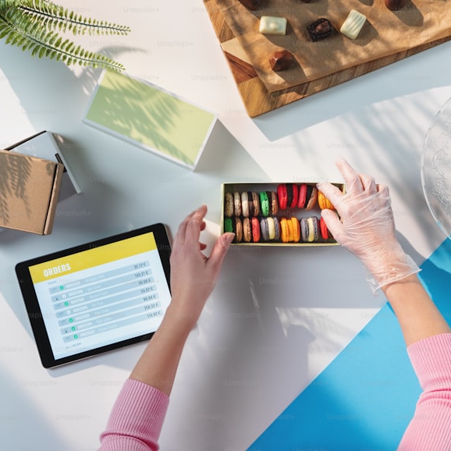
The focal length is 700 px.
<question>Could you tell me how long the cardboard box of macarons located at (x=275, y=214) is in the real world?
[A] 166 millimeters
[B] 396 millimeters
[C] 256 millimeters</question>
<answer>A</answer>
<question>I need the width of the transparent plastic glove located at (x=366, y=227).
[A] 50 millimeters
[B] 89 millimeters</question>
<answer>B</answer>
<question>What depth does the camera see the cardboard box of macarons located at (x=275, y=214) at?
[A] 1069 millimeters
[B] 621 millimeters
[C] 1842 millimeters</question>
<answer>A</answer>
